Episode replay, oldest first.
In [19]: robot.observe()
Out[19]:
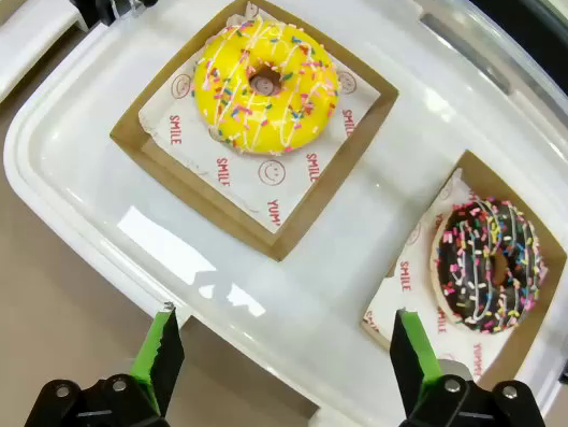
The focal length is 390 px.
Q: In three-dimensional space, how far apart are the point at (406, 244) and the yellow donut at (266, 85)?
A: Taking depth into account, the point at (406, 244) and the yellow donut at (266, 85) are 0.138 metres apart.
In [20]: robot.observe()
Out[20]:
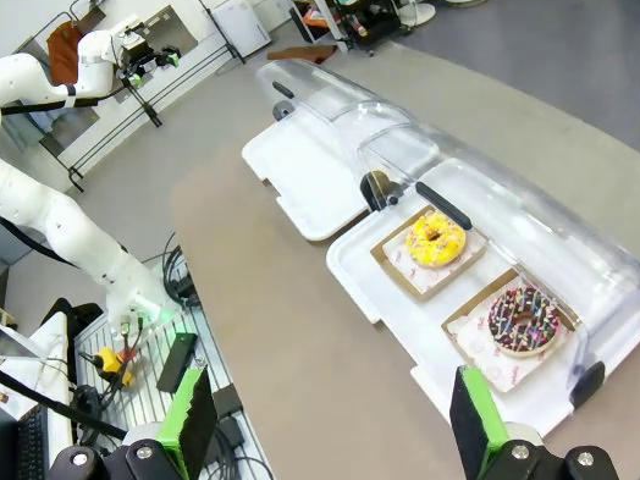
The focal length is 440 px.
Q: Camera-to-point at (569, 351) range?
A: Measured from the camera, the point at (569, 351) is 0.477 metres away.
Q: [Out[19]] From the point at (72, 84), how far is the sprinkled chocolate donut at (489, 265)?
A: The estimated distance from the sprinkled chocolate donut at (489, 265) to the point at (72, 84) is 0.304 metres.
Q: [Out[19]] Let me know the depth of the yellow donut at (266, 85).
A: The range from the camera to the yellow donut at (266, 85) is 0.245 metres.
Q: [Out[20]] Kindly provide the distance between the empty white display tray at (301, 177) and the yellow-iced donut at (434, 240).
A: A string stretched from the empty white display tray at (301, 177) to the yellow-iced donut at (434, 240) would measure 0.363 metres.
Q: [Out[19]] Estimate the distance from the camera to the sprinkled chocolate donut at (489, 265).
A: The sprinkled chocolate donut at (489, 265) has a depth from the camera of 0.232 metres.
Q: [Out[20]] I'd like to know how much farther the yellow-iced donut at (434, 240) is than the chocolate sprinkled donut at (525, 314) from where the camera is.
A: The yellow-iced donut at (434, 240) is more remote from the camera than the chocolate sprinkled donut at (525, 314) by 0.155 metres.
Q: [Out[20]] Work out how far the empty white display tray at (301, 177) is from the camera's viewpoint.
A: The camera's distance to the empty white display tray at (301, 177) comes out to 0.931 metres.
